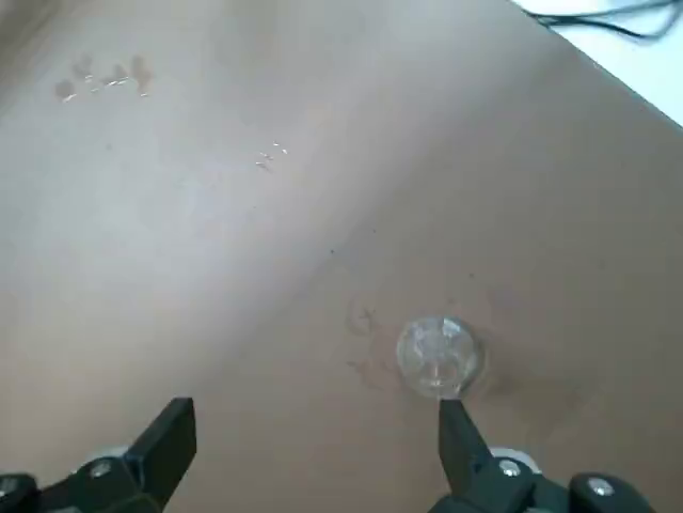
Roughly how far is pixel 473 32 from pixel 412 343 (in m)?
0.372

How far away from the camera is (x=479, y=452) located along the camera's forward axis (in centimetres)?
10.7

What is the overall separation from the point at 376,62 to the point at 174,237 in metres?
0.339

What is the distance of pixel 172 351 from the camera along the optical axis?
1.731 feet

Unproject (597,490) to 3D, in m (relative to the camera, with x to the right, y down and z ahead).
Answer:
(0.055, 0.050, 0.088)

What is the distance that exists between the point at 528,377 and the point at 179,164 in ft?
1.636

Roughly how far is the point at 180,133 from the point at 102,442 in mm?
421

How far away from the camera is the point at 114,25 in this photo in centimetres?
58.3

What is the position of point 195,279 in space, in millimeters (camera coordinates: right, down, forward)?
(-188, 27, 529)

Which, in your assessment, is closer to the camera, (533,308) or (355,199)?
(533,308)

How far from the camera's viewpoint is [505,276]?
0.457 m

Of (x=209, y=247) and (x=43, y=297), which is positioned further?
(x=43, y=297)

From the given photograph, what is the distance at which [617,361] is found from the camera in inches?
16.89

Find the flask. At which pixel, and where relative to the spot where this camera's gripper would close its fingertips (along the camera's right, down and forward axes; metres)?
[440, 357], offset (0.118, 0.057, 0.308)

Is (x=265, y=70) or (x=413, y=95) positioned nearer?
(x=413, y=95)

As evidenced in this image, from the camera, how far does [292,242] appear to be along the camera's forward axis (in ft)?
1.665

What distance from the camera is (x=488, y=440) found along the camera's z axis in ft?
1.469

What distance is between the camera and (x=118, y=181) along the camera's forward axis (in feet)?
1.843
